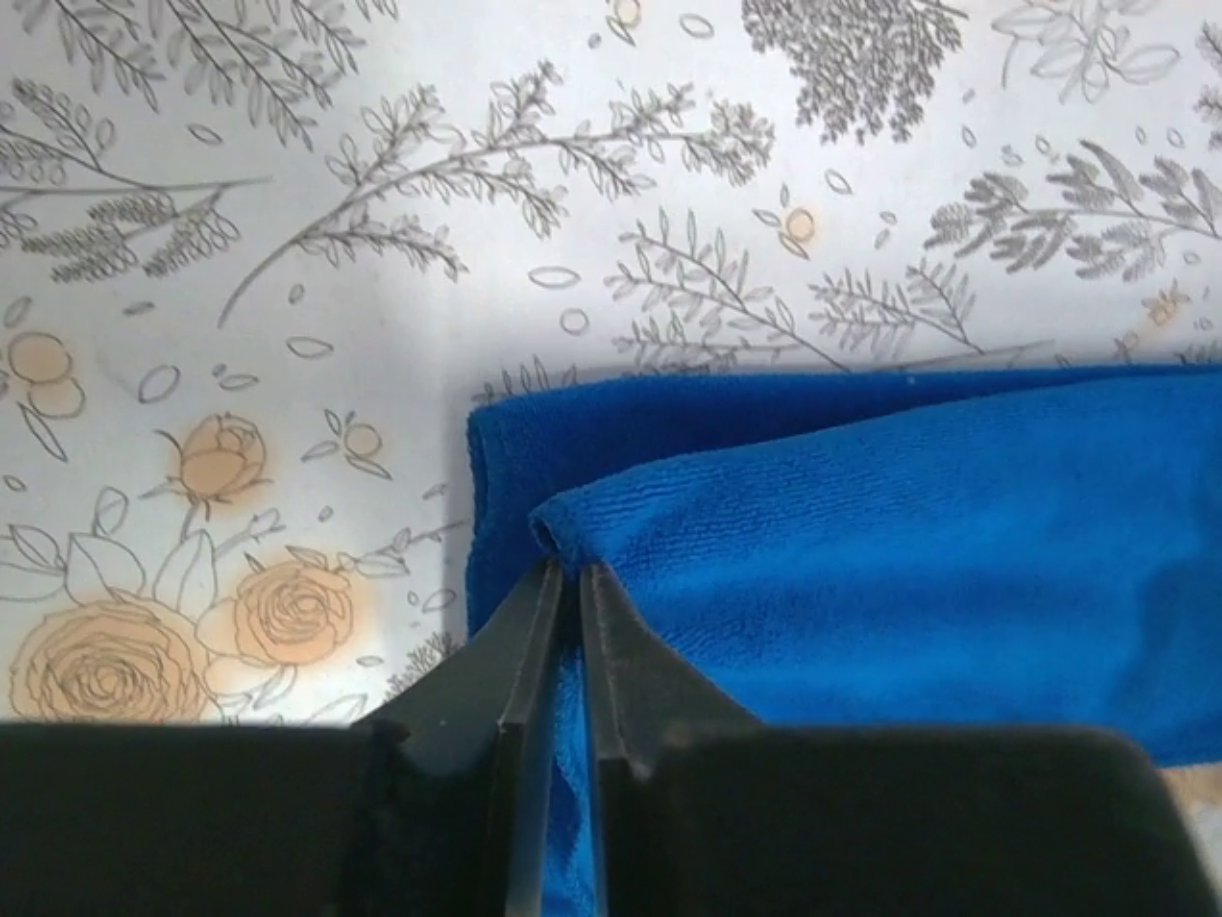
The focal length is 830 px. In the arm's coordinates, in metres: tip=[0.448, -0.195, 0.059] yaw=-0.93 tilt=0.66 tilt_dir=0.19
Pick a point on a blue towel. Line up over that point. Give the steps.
Blue towel: pixel (1063, 543)
Going straight down, the gripper lands at: (521, 516)
Offset right in the picture ≈ 0.168 m
Offset up in the picture ≈ -0.029 m
Picture right, in the arm's axes = (cos(yaw), sin(yaw)) = (cos(-0.93), sin(-0.93)) = (0.598, -0.802)
Picture up, in the arm's axes = (-sin(yaw), cos(yaw)) = (0.802, 0.598)
Move = offset right × picture right + offset up × picture up = 0.168 × (0.598, -0.802) + (-0.029) × (0.802, 0.598) = (0.077, -0.152) m
New position = tip + move = (0.448, -0.195) + (0.077, -0.152) = (0.525, -0.347) m
Length of the move = √(0.077² + (-0.152)²) = 0.170 m
Lined up before moving (within 0.02 m)? 0.170 ≥ 0.02, so no
